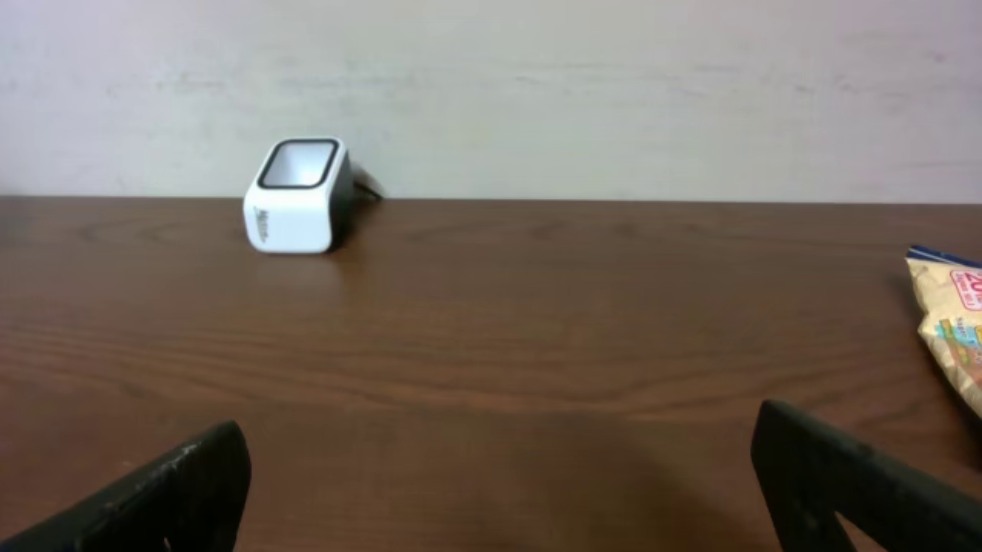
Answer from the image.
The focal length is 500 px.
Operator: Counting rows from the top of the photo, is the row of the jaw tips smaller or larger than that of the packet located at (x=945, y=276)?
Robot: Larger
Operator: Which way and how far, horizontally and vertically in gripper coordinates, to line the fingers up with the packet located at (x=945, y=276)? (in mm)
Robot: 347 millimeters right and 87 millimeters down
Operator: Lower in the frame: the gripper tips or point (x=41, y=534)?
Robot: Point (x=41, y=534)
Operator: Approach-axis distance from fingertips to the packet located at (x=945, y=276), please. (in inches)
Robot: Roughly 10.7 inches
